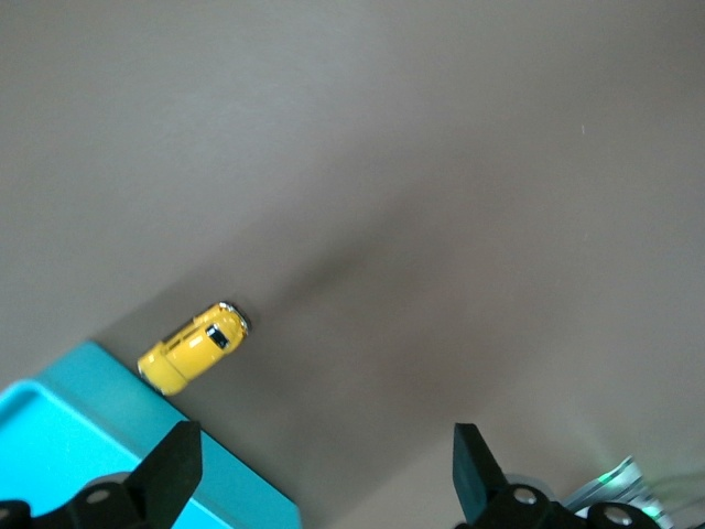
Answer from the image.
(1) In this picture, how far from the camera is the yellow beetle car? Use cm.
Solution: 39.3
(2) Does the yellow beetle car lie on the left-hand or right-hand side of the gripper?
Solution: left
